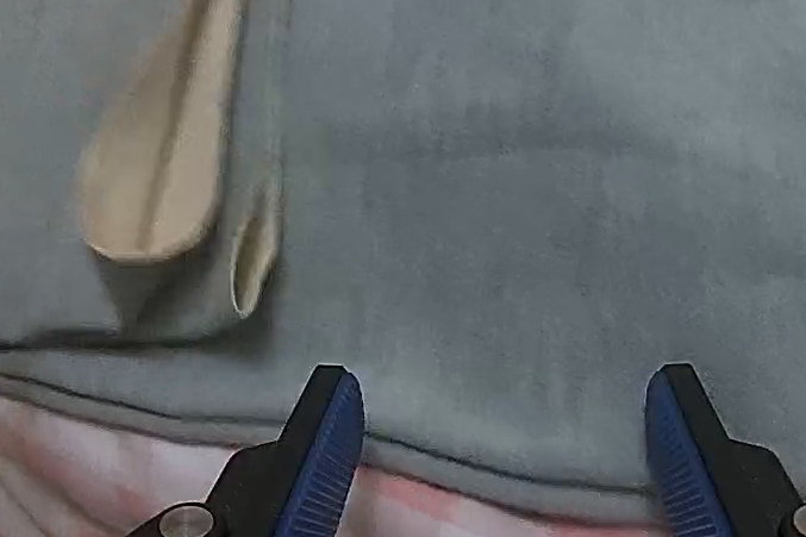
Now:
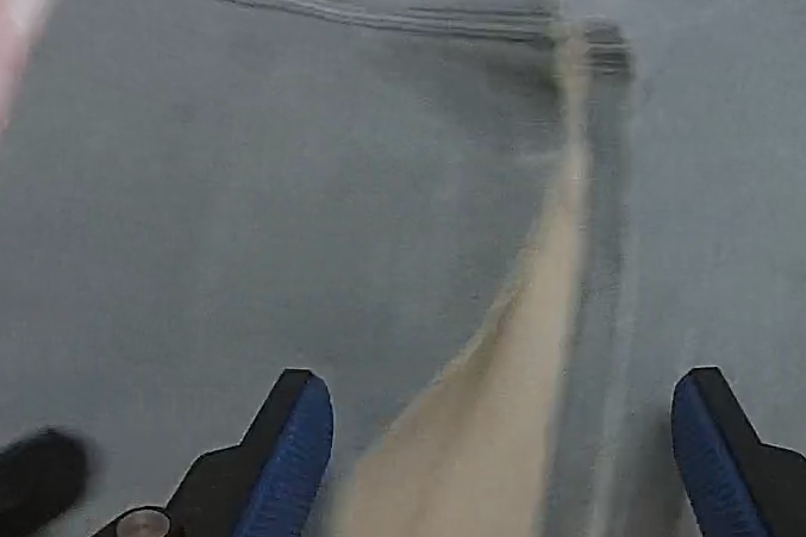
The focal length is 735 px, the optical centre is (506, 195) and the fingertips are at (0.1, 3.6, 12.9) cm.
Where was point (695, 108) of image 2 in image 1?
out of view
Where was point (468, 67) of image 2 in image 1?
out of view
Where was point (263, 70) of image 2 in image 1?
out of view
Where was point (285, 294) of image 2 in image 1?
[89, 91]
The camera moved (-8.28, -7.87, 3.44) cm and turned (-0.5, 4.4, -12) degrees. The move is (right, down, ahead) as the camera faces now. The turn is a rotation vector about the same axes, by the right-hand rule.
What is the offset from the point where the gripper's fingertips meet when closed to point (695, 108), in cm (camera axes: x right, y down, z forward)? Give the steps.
Match in image 1: out of view, so can't triangulate
Depth by eye ~ 15.4 cm
Right of the camera ~ 4.1 cm
Down from the camera ~ -1.9 cm
Offset = (right, down, depth) - fingertips = (4.1, -1.9, 15.4) - (0.1, 3.6, 12.9) = (4.0, -5.5, 2.5) cm
Between the fingers? no
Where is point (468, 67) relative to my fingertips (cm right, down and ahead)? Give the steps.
Match in image 1: out of view, so can't triangulate
Depth by eye ~ 15.5 cm
Right of the camera = (x - centre x) * depth / focal length = (468 - 506) * 15.5 / 735 = -0.8 cm
Down from the camera = (y - centre y) * depth / focal length = (67 - 195) * 15.5 / 735 = -2.7 cm
Offset = (right, down, depth) - fingertips = (-0.8, -2.7, 15.5) - (0.1, 3.6, 12.9) = (-0.9, -6.3, 2.6) cm
Between the fingers? no
